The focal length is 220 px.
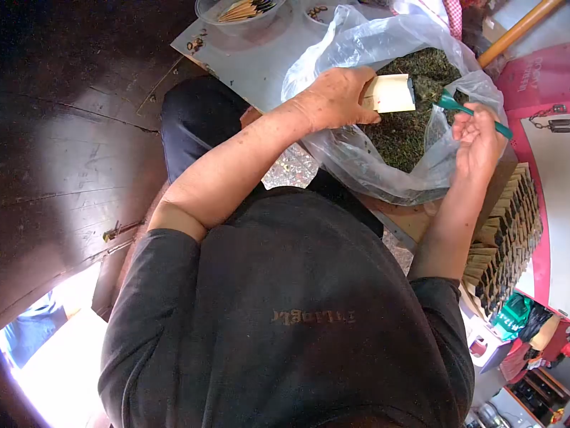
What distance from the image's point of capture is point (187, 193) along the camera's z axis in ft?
0.755

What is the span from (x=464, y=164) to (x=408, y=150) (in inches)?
4.38

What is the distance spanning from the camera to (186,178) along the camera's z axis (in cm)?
23.5

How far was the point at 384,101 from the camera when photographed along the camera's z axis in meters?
0.235

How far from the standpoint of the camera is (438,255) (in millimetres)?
256

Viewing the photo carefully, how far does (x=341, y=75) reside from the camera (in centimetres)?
21.3

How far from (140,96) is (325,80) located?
0.484 m

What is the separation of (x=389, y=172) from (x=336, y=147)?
8.3 cm

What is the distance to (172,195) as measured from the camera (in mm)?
236

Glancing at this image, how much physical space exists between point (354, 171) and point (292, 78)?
15.8cm

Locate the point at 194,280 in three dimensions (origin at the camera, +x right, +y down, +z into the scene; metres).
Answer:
(-0.084, 0.060, 0.181)

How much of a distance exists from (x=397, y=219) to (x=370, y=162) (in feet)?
0.521

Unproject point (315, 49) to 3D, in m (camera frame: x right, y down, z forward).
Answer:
(0.036, -0.230, 0.241)

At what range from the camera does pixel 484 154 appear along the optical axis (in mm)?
171

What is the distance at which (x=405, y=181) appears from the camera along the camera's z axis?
0.922 ft

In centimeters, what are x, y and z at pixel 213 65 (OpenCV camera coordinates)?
(-14.3, -27.6, 32.6)

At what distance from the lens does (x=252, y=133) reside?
0.747 feet

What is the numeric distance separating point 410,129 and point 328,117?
0.688 ft
